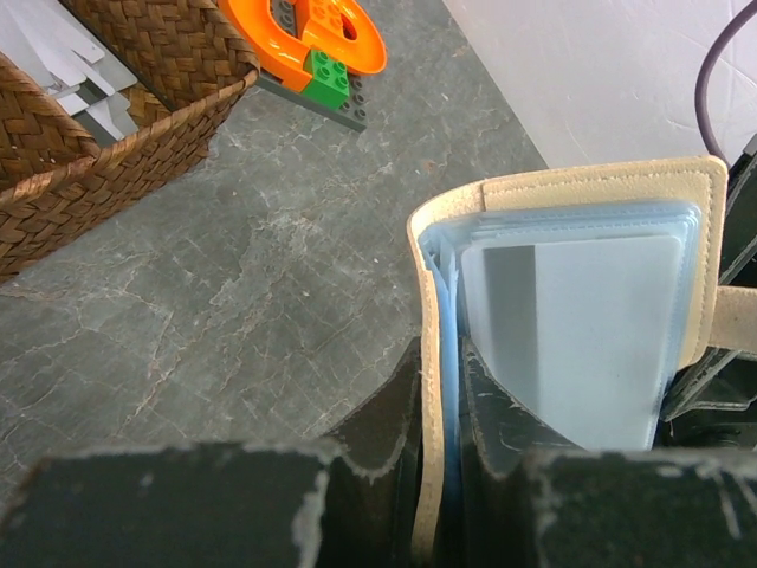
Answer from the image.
Question: Measuring sideways from the basket at pixel (57, 184), which edge of the frame, left or right, could a ruler reach in the shortest distance?
Answer: Left

Question: Is the basket at pixel (57, 184) farther from the right or left edge of the photo?
Answer: Right

